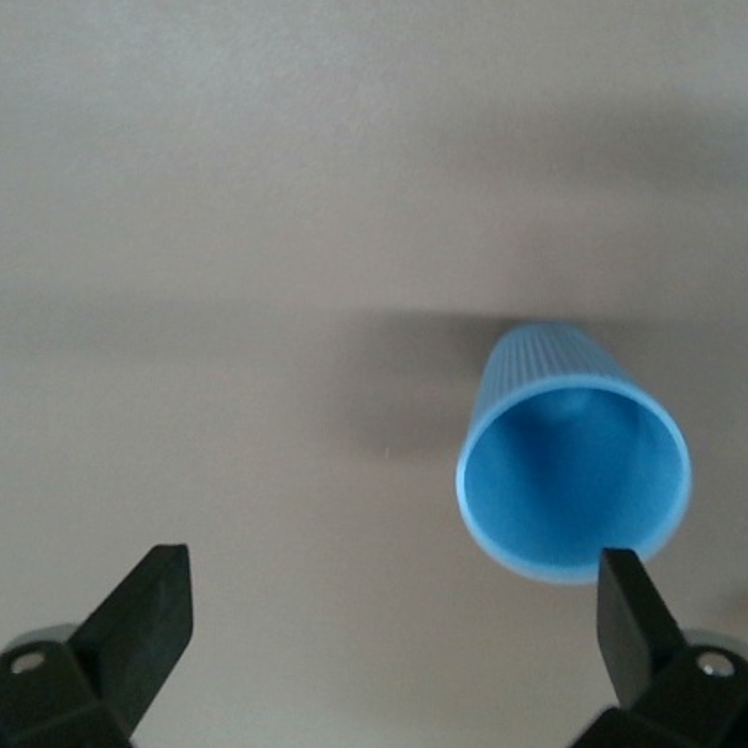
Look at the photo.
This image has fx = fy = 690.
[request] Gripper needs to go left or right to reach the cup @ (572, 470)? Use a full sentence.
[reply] Relative to my fingers, the cup @ (572, 470) is on my right.
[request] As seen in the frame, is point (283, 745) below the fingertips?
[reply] Yes.
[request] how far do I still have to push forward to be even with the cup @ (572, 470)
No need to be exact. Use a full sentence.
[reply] The approach-axis offset between the TCP and the cup @ (572, 470) is 15 centimeters.
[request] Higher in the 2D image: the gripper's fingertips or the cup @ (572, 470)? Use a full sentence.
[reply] In the 2D image, the cup @ (572, 470) appears higher than the gripper's fingertips.
